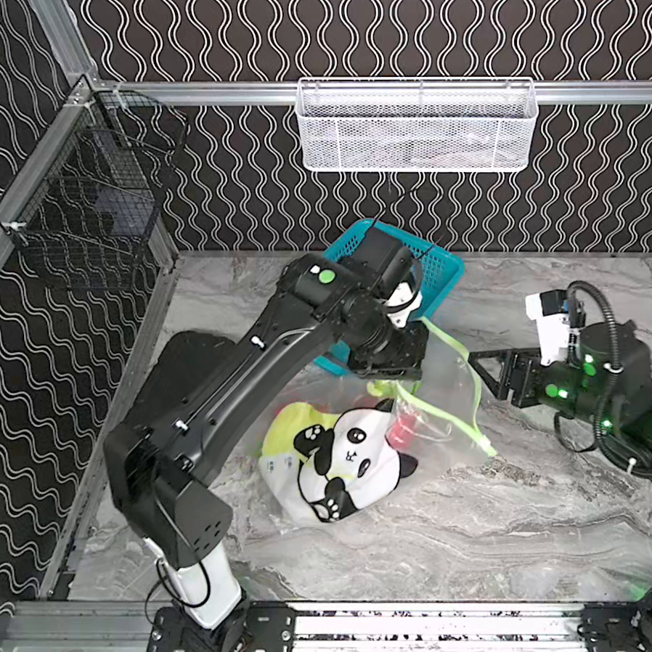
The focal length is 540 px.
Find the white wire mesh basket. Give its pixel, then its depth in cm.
(364, 125), 104.2 cm
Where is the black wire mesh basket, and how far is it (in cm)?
(88, 205), 96.6 cm
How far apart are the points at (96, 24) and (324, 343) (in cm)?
74.9
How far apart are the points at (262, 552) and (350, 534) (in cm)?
13.7
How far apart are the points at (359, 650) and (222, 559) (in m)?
0.295
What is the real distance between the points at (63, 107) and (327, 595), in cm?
88.2
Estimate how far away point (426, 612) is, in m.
0.791
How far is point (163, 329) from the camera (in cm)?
111.9
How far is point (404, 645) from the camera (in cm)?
75.8
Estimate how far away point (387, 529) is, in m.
0.860
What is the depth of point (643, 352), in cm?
54.8
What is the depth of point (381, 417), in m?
0.762
